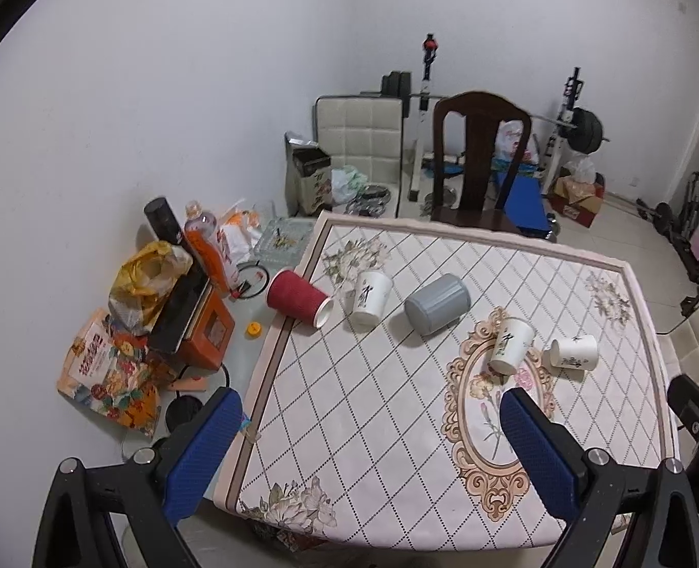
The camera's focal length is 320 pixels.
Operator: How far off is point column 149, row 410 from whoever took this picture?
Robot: about 459 mm
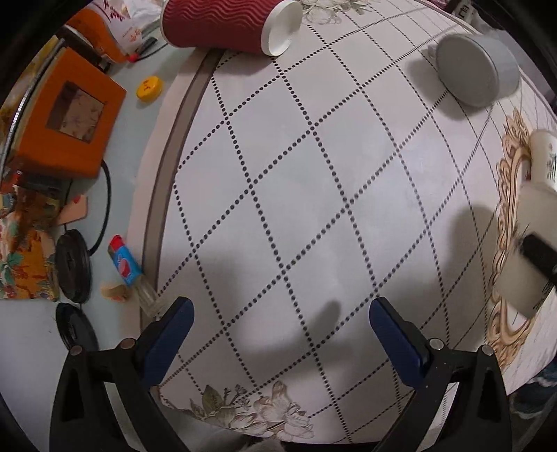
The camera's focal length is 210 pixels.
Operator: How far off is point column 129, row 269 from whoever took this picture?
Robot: about 148 mm
